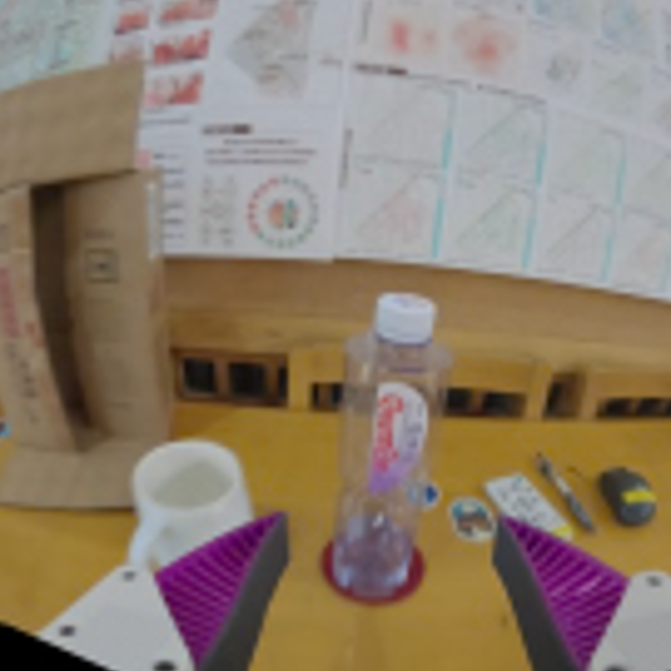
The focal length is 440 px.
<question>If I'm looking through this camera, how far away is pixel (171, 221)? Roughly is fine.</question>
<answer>52 centimeters</answer>
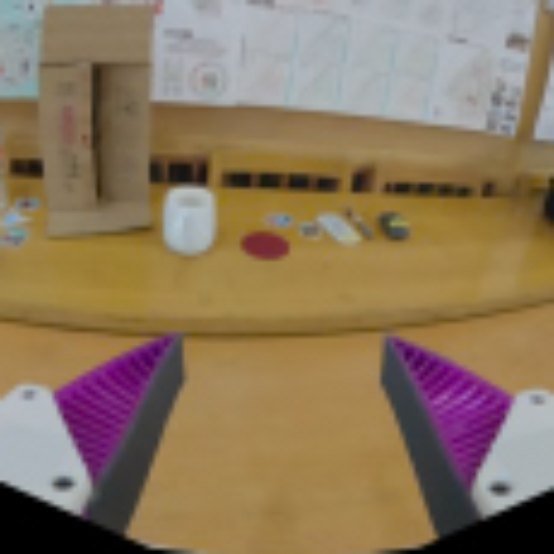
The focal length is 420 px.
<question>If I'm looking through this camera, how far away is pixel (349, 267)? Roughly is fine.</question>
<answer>77 centimeters</answer>
